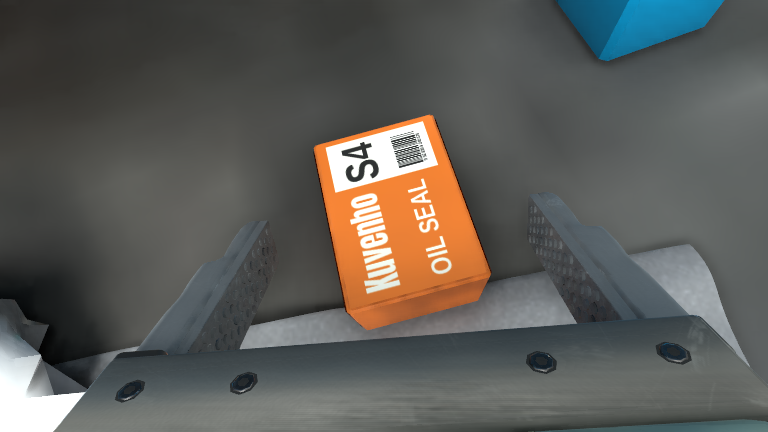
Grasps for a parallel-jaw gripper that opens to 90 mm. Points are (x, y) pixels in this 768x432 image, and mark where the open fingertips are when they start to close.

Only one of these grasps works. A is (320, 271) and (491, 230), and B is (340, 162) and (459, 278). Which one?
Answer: A

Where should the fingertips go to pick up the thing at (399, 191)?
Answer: [[318, 254], [481, 210]]

